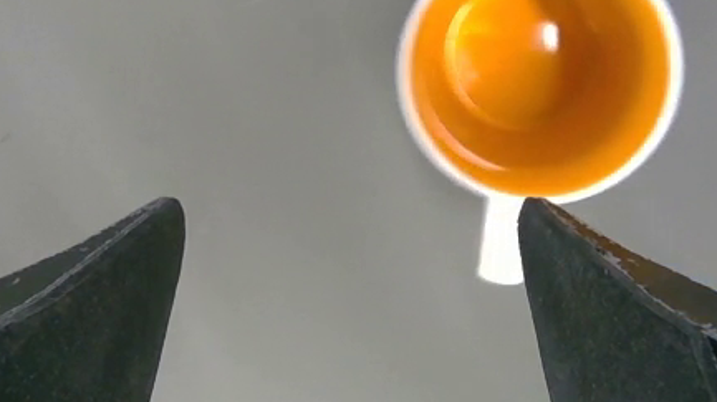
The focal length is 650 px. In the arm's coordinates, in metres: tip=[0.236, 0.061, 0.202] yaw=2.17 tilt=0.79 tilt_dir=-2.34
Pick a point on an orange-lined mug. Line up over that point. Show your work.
Orange-lined mug: at (540, 60)
Where the gripper would land: (430, 123)
Offset right in the image ≈ 0.054 m
Offset up in the image ≈ 0.033 m
Image right, in the arm's axes = (cos(yaw), sin(yaw)) = (cos(2.17), sin(2.17)) = (-0.564, 0.826)
Image up, in the arm's axes = (-sin(yaw), cos(yaw)) = (-0.826, -0.564)
Move = offset right · image right + offset up · image up = 0.054 · (-0.564, 0.826) + 0.033 · (-0.826, -0.564) = (-0.058, 0.026) m
New position = tip + move = (0.236, 0.061) + (-0.058, 0.026) = (0.178, 0.087) m
Distance to move = √((-0.058)² + 0.026²) = 0.064 m
Lined up to begin with (within 0.02 m)? 0.064 ≥ 0.02, so no
